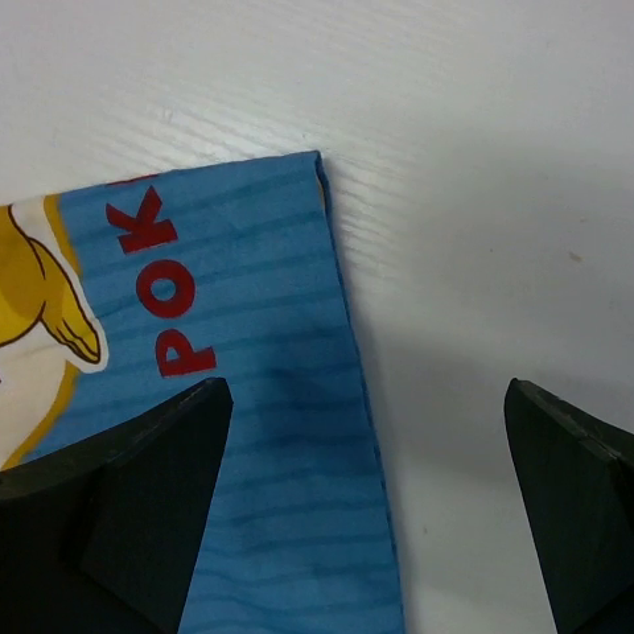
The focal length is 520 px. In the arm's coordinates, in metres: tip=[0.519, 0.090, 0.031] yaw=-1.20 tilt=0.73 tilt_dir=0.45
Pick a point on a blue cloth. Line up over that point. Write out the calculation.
Blue cloth: at (296, 560)
Spot straight below the gripper: (369, 372)
Offset right in the picture ≈ -0.026 m
Offset up in the picture ≈ -0.066 m
Picture right, in the arm's axes = (cos(yaw), sin(yaw)) = (cos(-1.20), sin(-1.20)) = (0.362, -0.932)
Picture up, in the arm's axes = (-sin(yaw), cos(yaw)) = (0.932, 0.362)
Move = offset right · picture right + offset up · picture up = -0.026 · (0.362, -0.932) + (-0.066) · (0.932, 0.362) = (-0.071, 0.000) m
Goal = tip + move = (0.519, 0.090) + (-0.071, 0.000) = (0.448, 0.090) m
Distance to move = √((-0.071)² + 0.000²) = 0.071 m
Lined up before the move (within 0.02 m)? 0.071 ≥ 0.02, so no
